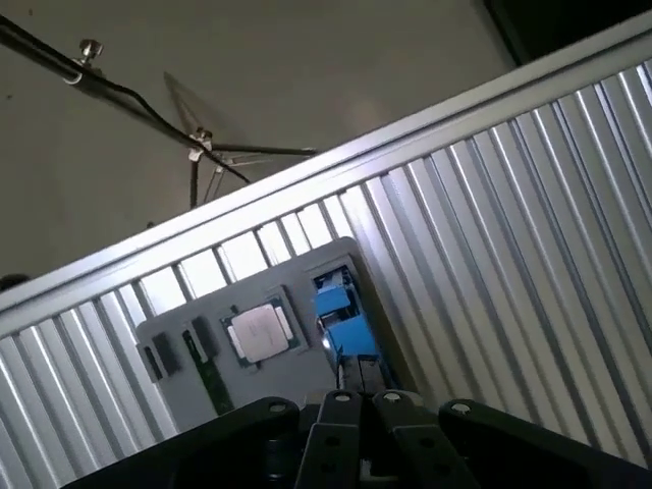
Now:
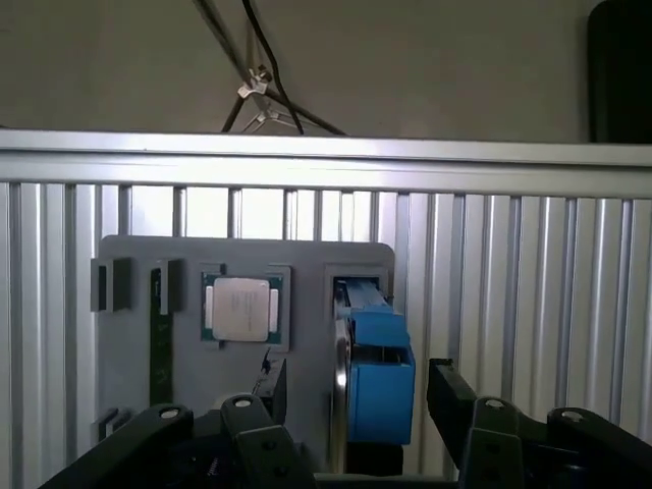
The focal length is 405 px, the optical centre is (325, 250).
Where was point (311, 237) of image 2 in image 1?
[289, 256]
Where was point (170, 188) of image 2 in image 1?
[169, 268]
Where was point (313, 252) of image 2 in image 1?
[294, 267]
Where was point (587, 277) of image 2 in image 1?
[508, 192]
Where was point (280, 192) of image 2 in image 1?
[250, 233]
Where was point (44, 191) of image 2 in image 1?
[78, 312]
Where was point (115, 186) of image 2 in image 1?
[128, 285]
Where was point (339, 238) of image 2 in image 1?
[310, 247]
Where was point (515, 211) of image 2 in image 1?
[432, 167]
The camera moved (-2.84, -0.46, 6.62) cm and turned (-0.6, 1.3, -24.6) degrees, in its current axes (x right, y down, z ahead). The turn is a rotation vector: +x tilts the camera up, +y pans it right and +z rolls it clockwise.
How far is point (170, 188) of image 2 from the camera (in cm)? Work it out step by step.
In image 1: (169, 268)
Lens distortion: small
Without the rotation = (169, 268) rotated by (0.6, -1.3, 24.6) degrees = (166, 195)
Parallax in y = 195 - 188 = 7 px, too small to triangulate
Depth by eye: about 28.4 cm
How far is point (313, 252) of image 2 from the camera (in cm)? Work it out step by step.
In image 1: (294, 267)
Lens distortion: small
Without the rotation = (294, 267) rotated by (0.6, -1.3, 24.6) degrees = (282, 246)
Parallax in x = 282 - 313 = -31 px
Pixels from centre = 282 - 325 = -43 px
Depth = (focal length * move right - pixels from centre * move ahead) / parallax = (405 * (-2.84) - (-43) * 6.62) / (-31) = (-1150.2 - (-284.66)) / (-31) = -865.54 / (-31) = 27.9 cm
